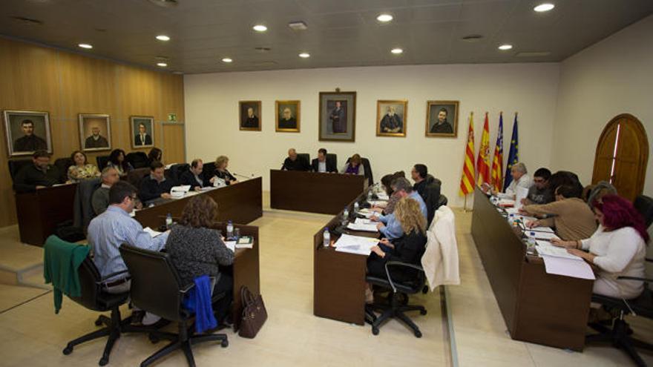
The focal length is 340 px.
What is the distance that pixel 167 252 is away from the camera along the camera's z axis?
2.63m

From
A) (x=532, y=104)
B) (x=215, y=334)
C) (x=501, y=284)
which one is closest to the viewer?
(x=215, y=334)

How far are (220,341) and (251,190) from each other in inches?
147

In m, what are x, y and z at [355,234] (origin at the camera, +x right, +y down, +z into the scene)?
(0.30, 0.53, 3.51)

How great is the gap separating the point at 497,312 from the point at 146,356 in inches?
126

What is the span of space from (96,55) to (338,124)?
5195mm

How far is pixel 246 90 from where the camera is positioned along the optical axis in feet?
28.7

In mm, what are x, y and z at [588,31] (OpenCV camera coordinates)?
(3589, -2087, 4660)

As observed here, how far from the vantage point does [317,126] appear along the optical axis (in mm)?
8281

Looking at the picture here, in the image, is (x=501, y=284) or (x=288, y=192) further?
(x=288, y=192)

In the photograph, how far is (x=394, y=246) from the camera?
3023mm

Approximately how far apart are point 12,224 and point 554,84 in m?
10.3

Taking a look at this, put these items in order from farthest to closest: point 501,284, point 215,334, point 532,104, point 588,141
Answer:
point 532,104
point 588,141
point 501,284
point 215,334

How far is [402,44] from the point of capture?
18.6ft

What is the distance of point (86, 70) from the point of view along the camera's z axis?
6.74 meters

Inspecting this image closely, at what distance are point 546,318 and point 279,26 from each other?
14.9ft

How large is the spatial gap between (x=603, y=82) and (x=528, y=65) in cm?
210

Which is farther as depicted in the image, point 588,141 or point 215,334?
point 588,141

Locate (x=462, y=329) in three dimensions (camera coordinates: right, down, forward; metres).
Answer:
(1.23, 1.32, 3.07)

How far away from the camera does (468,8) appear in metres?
3.91

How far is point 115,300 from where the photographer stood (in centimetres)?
260

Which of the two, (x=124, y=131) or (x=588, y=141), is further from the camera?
(x=124, y=131)

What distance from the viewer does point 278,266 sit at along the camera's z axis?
4.45 m
